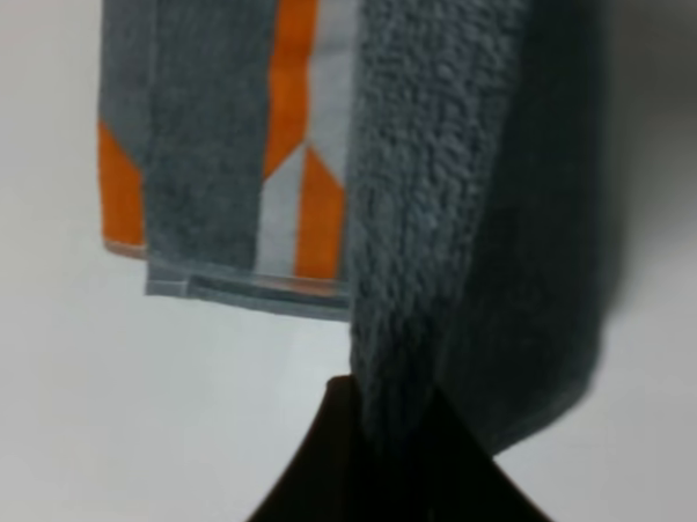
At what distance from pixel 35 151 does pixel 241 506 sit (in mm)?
149

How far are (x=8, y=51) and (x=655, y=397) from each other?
24.4 centimetres

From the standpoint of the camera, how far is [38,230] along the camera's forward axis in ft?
0.846

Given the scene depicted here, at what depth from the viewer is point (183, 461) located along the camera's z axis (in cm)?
26.5

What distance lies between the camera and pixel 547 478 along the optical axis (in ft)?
0.778

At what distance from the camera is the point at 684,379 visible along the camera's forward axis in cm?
22.1

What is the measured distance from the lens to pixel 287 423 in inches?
9.98

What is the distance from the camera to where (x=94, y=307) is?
259 mm

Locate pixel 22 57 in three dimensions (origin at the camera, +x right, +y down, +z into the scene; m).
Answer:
(-0.113, -0.070, 0.244)

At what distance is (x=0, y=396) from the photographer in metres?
0.278

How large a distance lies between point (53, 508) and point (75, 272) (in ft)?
0.324

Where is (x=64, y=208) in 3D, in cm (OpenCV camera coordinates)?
(-10.2, -1.9, 25.4)

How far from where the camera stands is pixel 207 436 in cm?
26.1

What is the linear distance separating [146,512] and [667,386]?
19.3cm

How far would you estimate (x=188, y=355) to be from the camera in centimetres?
25.5

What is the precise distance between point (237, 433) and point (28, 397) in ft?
0.280

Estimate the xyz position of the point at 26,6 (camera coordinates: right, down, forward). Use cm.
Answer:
(-11.0, -8.7, 24.1)

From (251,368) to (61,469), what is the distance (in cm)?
9.2
